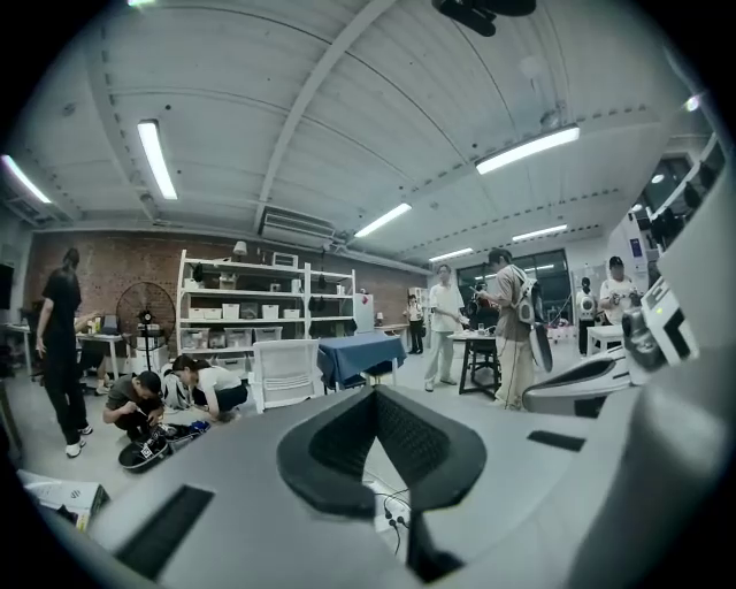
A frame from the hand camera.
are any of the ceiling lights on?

yes, several of the ceiling lights are on.

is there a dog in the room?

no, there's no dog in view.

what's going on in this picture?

it's a fisheye view of a workshop-like room where several people are standing or crouching around tables and shelves, with a dark gripper in the foreground.

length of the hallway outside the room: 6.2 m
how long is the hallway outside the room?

the hallway is 6.2 m long.

What is the direct line distance between the spot at (332, 180) and the blue-covered table at (358, 351)? Use a full sentence.

A straight line from the spot at (332, 180) to the blue-covered table at (358, 351) would be 2.17 m long.

In this picture, how far from the camera is the blue-covered table at (358, 351)? Use a full sentence.

The blue-covered table at (358, 351) has a depth from the camera of 1.45 m.

